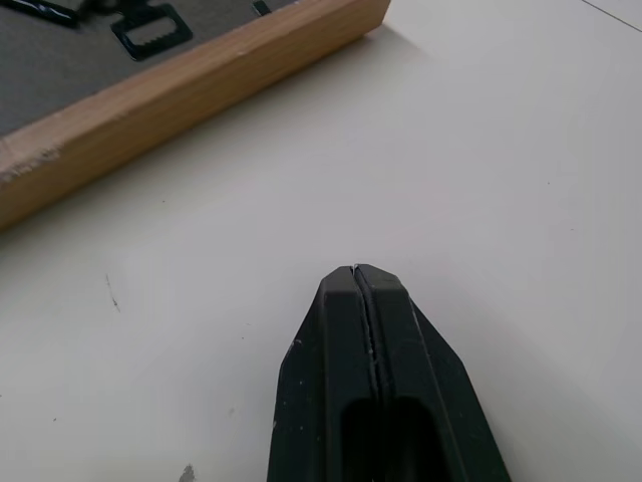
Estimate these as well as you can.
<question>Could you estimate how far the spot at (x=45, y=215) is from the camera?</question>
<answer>approximately 11.0 cm</answer>
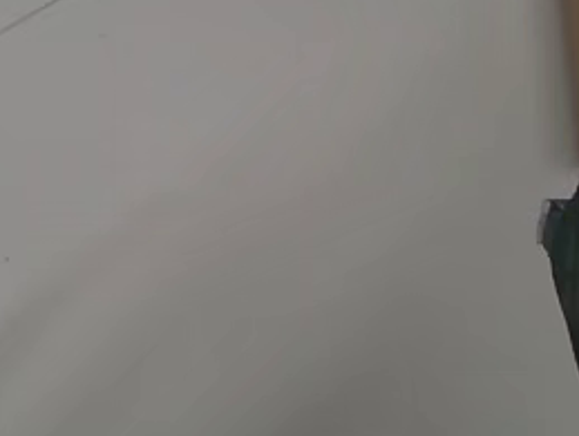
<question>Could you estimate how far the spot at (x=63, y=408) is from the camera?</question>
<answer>approximately 16.0 cm</answer>
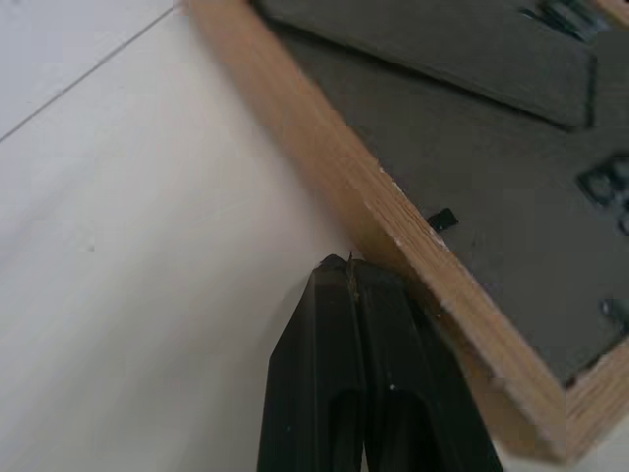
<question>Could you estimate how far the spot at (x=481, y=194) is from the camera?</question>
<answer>approximately 10.2 cm</answer>
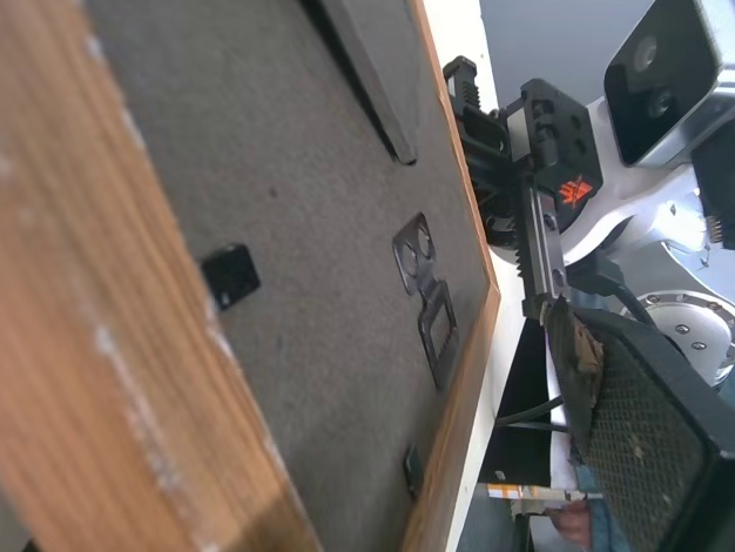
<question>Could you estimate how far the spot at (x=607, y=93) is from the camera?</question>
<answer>approximately 15.3 cm</answer>
